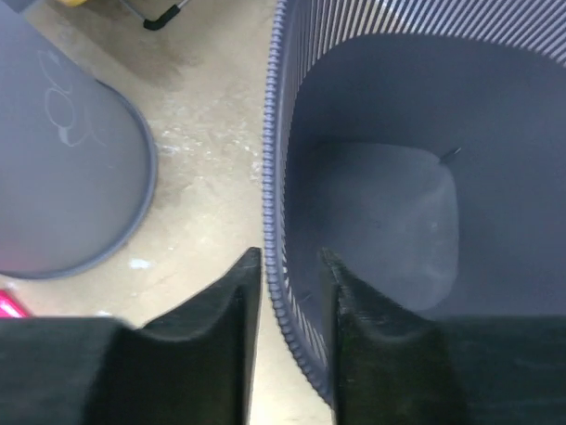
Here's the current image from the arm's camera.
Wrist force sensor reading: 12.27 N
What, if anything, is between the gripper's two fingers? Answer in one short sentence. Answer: The rim of the large open container is between the gripper's fingers.
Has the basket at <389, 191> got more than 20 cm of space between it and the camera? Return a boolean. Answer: True
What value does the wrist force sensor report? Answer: It reads 12.27 N.
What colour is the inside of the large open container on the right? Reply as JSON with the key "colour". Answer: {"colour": "dark grey"}
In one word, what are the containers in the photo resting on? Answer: Floor
